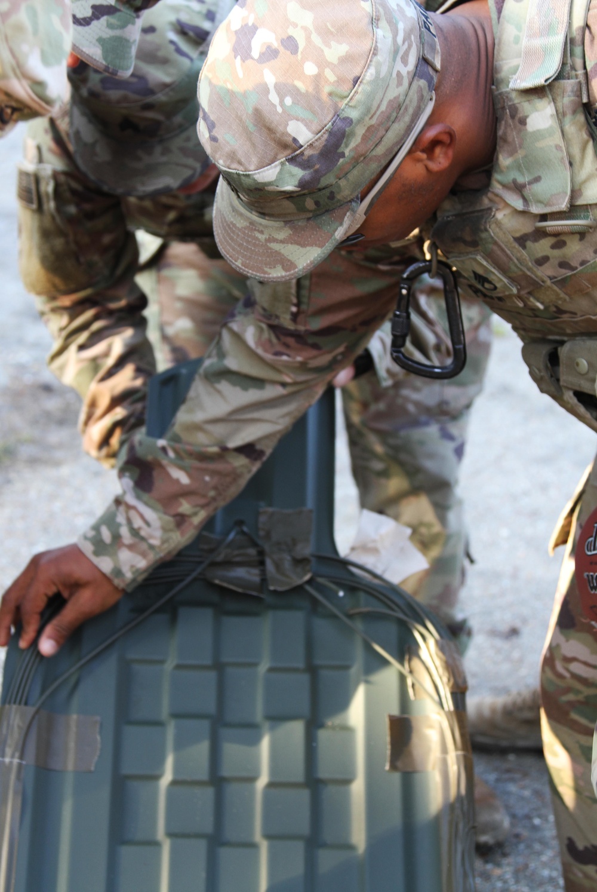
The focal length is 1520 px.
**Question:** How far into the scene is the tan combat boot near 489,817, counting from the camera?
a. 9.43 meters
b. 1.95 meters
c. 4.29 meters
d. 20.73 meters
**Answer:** b

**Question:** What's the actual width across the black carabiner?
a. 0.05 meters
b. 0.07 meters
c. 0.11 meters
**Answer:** b

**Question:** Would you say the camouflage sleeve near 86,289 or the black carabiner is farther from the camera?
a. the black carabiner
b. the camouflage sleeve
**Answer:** b

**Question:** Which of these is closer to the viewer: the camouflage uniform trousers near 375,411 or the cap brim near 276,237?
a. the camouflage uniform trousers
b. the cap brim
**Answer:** b

